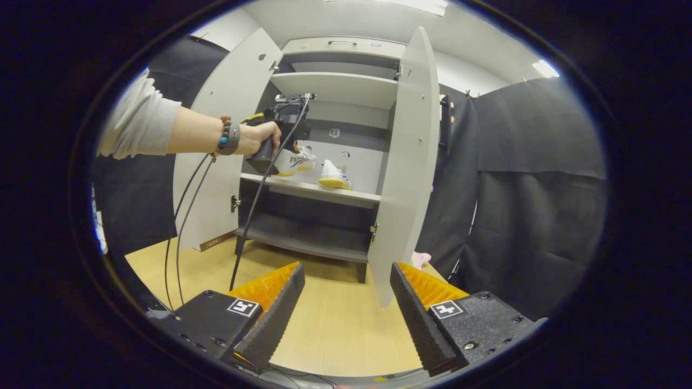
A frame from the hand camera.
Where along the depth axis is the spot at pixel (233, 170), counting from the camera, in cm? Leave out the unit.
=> 44.3
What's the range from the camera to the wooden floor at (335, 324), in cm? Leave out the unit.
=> 30.2
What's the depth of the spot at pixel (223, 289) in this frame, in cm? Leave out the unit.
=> 31.5
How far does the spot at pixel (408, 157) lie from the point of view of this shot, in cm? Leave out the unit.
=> 30.0
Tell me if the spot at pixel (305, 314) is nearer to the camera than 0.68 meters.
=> Yep.
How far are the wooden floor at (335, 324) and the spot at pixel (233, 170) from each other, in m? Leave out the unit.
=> 0.557
